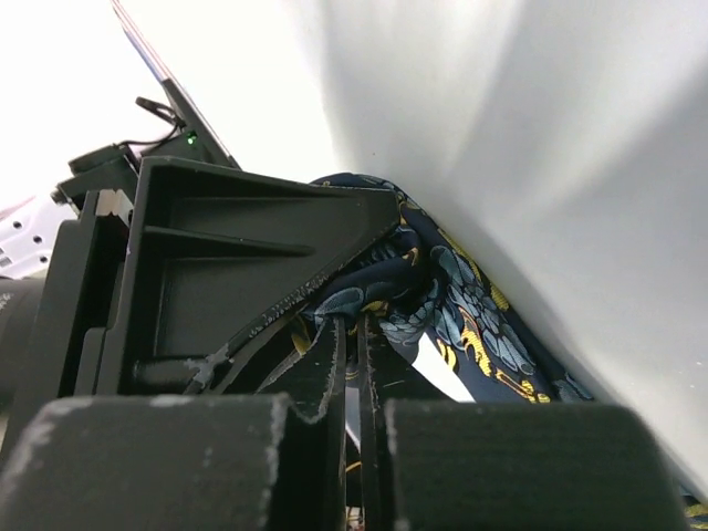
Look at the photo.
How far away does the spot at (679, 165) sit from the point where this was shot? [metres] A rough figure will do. 0.07m.
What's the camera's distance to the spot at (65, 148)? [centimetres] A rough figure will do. 70cm.
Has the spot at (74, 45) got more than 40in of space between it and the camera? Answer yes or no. No.
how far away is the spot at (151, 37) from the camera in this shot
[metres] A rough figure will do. 0.52m.
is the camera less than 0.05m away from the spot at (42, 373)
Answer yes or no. No.
